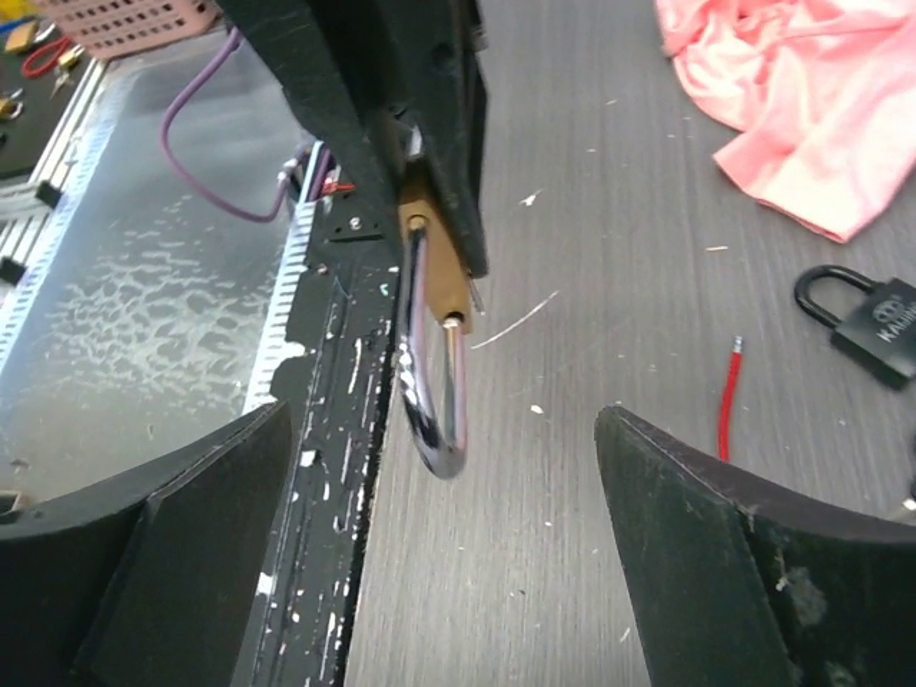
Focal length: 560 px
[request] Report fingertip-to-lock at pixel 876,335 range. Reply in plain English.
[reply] The separation between the fingertips and the lock at pixel 876,335 measures 31.3 centimeters.
